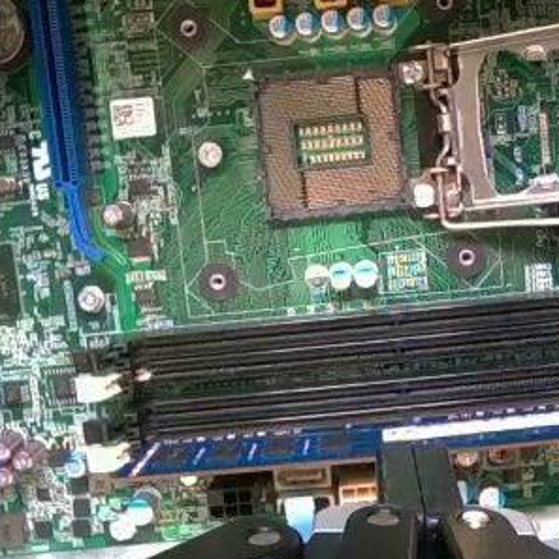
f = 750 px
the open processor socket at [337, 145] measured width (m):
0.04
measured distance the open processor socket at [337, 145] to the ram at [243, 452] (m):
0.09
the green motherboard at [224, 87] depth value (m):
0.22
